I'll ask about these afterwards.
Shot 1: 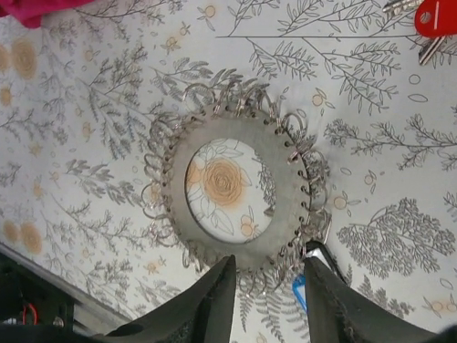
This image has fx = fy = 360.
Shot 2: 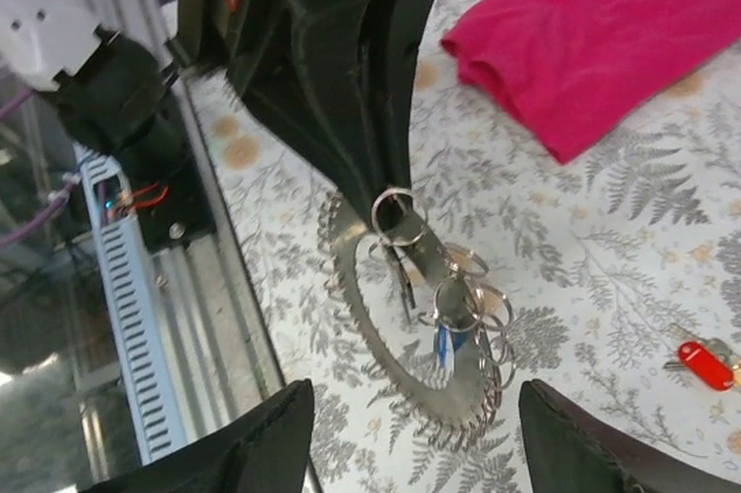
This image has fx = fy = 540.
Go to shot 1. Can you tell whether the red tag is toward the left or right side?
right

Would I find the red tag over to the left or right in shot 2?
right

